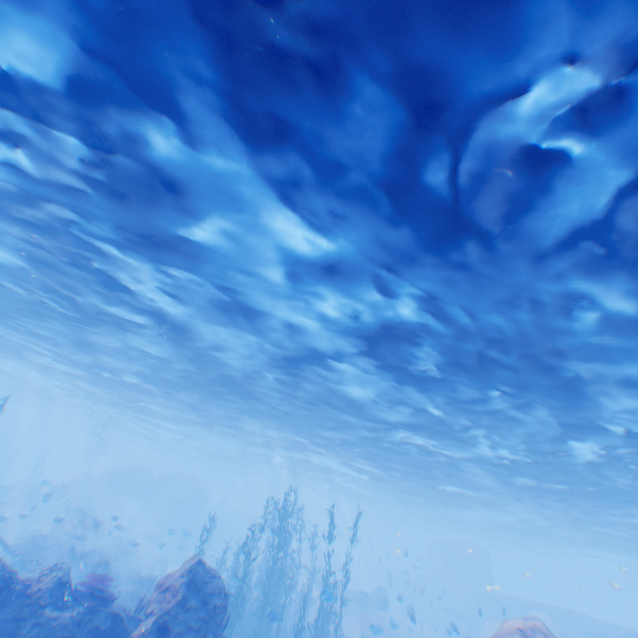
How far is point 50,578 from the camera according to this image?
378 inches

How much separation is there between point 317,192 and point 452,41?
371 centimetres

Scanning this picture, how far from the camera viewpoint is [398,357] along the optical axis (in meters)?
12.9

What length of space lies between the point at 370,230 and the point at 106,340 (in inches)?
726

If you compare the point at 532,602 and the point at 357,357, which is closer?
the point at 357,357

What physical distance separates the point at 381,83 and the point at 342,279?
5.27 metres

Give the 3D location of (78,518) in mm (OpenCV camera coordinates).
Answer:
(-25258, 20970, 33469)

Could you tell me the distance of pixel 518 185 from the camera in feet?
21.4

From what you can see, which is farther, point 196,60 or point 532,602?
point 532,602

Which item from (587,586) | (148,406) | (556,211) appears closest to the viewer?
(556,211)

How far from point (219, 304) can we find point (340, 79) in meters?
9.23

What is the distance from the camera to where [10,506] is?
30297 millimetres

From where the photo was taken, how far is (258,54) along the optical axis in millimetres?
5781

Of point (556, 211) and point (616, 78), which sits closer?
point (616, 78)

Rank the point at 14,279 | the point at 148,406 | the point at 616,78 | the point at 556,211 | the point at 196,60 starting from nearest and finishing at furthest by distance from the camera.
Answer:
the point at 616,78
the point at 196,60
the point at 556,211
the point at 14,279
the point at 148,406

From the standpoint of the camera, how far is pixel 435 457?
2231cm

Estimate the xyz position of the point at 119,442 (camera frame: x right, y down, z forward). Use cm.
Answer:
(-3985, 2454, 6359)

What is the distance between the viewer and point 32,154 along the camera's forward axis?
895cm

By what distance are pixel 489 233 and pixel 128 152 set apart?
9206 mm

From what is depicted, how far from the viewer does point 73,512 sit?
34.2m

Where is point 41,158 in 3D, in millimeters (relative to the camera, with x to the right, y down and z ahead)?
(-7819, -4534, 8984)

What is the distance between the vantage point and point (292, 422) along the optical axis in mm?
23812

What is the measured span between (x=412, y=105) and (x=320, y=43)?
1.90 m
